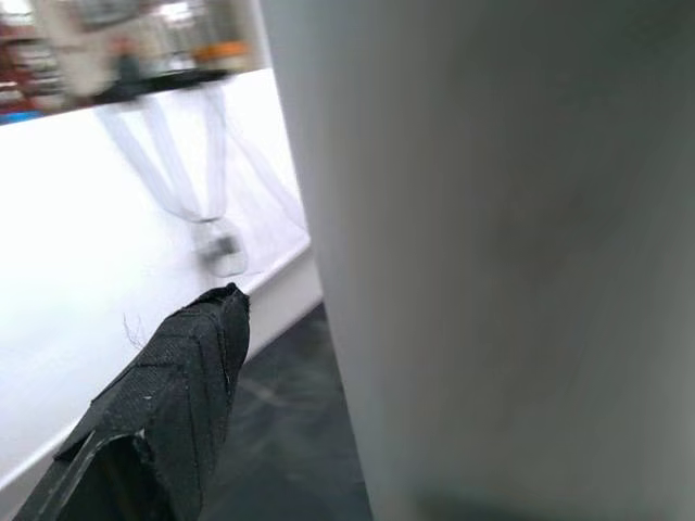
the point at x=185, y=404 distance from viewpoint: 3 inches
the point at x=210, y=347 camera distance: 3 inches
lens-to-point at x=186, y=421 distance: 3 inches
